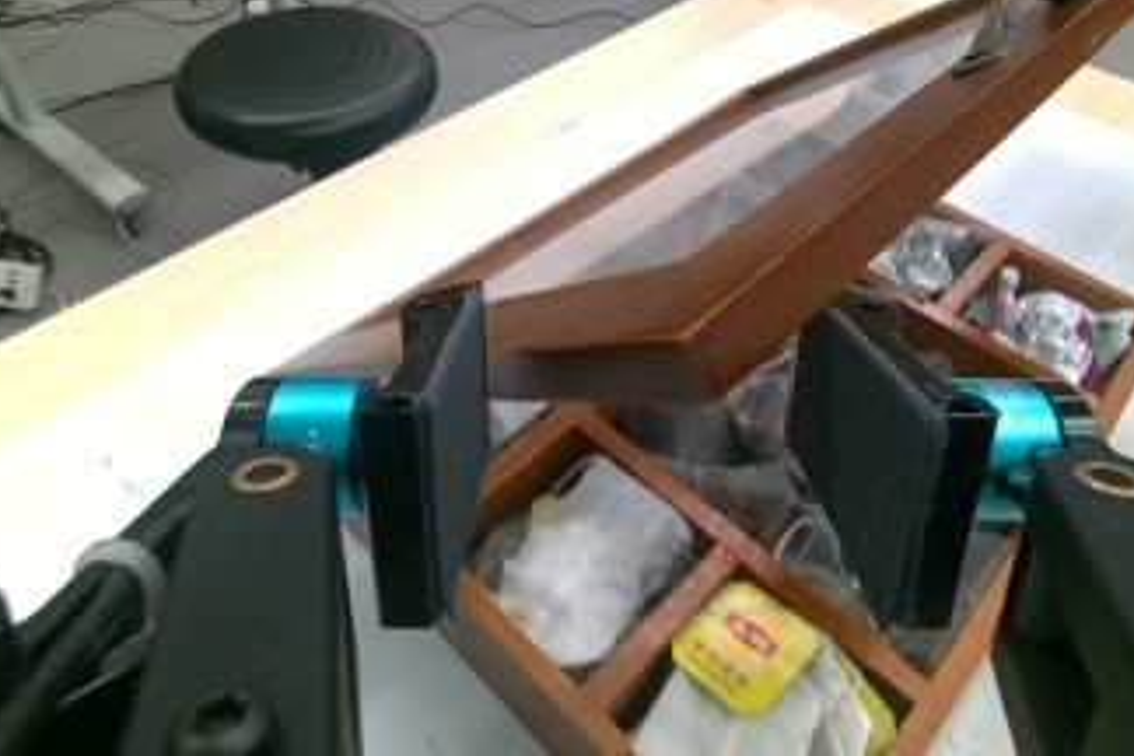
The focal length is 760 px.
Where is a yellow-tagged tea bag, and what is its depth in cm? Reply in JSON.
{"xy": [747, 642], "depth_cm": 19.4}
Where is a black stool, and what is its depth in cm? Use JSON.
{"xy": [309, 82], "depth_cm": 88.7}
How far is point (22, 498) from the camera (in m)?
0.268
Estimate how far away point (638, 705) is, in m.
0.188
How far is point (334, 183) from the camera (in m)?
0.426
